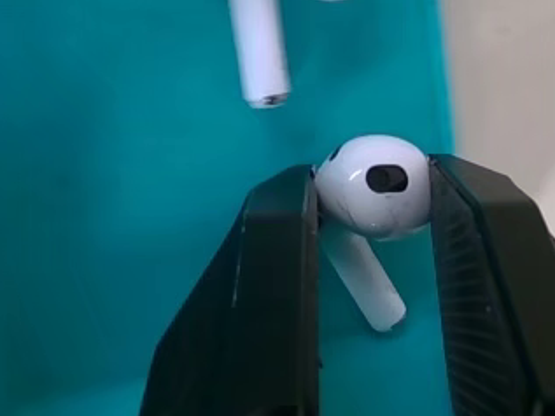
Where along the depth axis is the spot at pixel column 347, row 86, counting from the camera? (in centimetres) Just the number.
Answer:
11.9
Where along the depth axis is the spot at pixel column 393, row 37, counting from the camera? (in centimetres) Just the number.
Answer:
11.8
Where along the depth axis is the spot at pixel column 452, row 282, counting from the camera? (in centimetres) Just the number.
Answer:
8.3
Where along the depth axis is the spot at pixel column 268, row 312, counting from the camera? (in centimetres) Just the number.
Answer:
6.7
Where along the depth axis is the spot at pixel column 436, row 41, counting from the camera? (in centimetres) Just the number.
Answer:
12.0
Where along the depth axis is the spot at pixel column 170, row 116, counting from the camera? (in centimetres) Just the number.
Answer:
11.9
